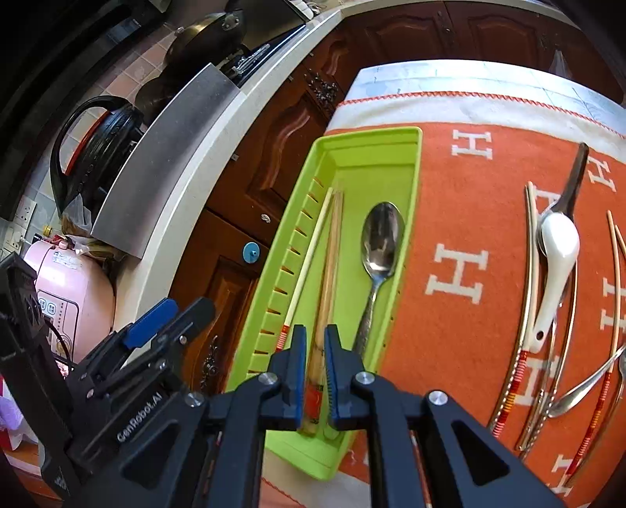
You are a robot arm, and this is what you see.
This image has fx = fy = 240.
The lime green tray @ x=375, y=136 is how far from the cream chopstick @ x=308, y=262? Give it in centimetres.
14.4 centimetres.

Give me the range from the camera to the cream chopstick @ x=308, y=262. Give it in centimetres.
23.6 centimetres.

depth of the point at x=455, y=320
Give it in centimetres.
15.5 centimetres.

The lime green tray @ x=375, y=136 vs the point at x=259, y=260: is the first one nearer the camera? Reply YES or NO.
YES.

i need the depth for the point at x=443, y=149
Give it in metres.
0.203 metres.

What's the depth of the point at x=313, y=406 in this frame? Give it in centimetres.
18.2 centimetres.

